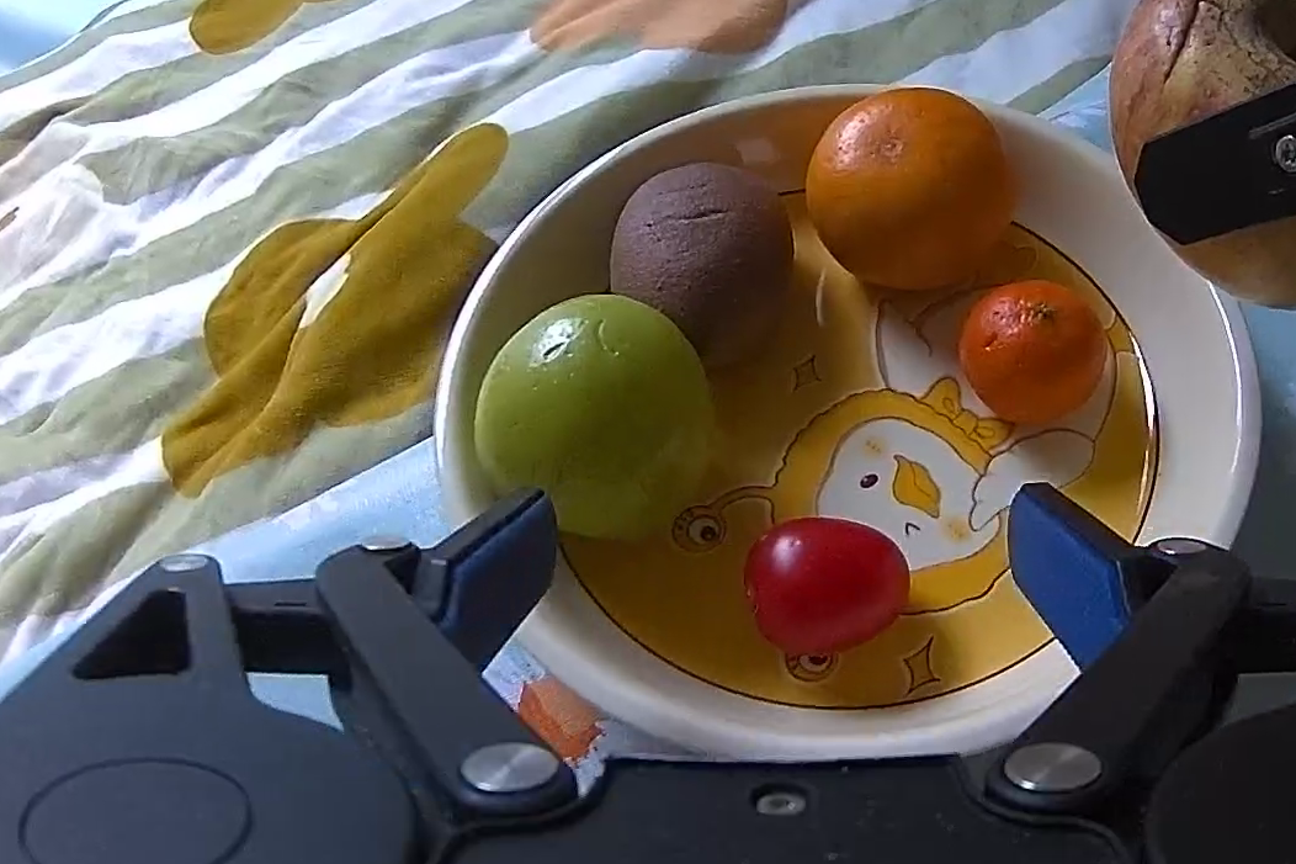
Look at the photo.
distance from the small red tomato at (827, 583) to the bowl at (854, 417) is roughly 61mm
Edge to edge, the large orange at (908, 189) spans 56mm.
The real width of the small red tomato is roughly 33mm.
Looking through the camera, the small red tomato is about 178mm away.
